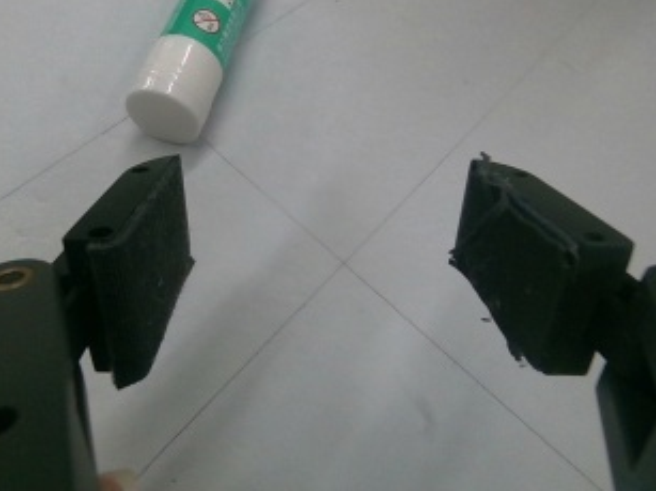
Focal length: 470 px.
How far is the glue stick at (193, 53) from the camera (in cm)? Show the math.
Actual size ≈ 2.3 cm
Edges: (159, 39), (227, 67)
Apparent size = √((227 - 159)² + (67 - 39)²) = 74 px
Distance = focal length · actual size / apparent size = 470 · 2.3 / 74 = 14.6 cm
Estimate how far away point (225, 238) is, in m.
0.151
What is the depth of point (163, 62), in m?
0.148
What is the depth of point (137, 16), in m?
0.188
